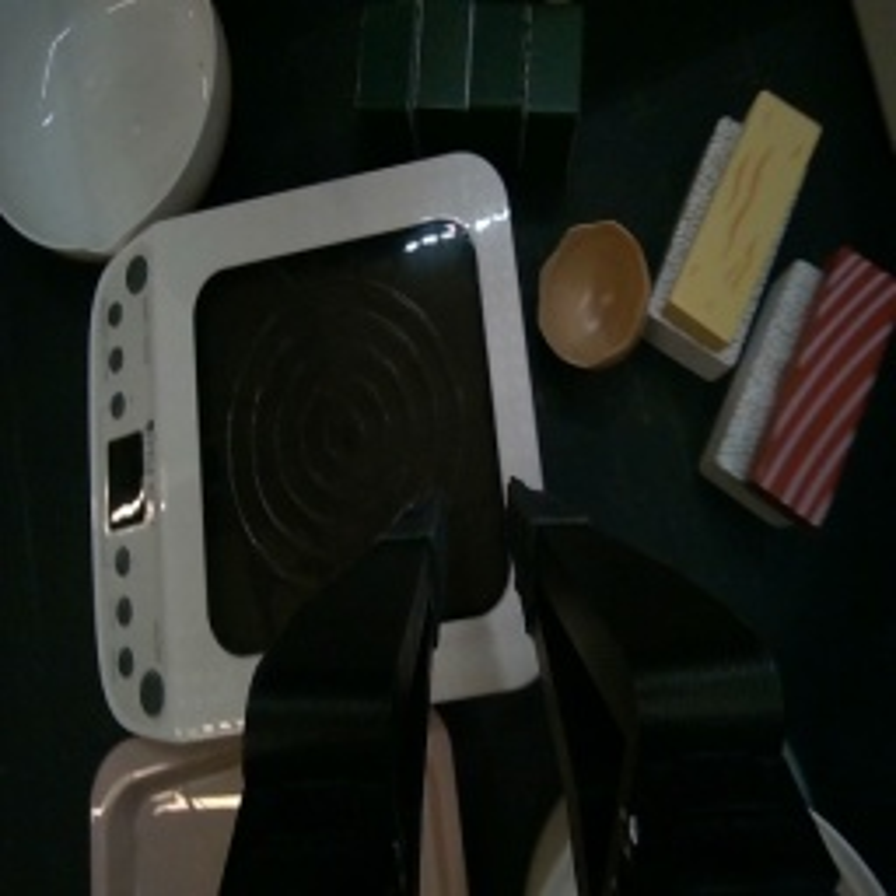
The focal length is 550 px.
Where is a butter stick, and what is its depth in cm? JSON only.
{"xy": [740, 222], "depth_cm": 21.9}
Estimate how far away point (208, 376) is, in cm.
22.7
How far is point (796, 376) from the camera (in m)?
0.21
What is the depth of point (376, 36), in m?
0.24
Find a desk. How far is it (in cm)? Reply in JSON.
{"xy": [631, 106], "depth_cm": 26.5}
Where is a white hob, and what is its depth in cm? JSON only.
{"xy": [323, 404], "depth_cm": 22.4}
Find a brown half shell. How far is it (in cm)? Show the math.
Pixel: (596, 292)
Opposite edges: (540, 295), (649, 295)
Apparent span = 649 - 540 = 109 px
True span ≈ 4.4 cm
Depth = focal length * true span / apparent span = 550 * 4.4 / 109 = 22.2 cm
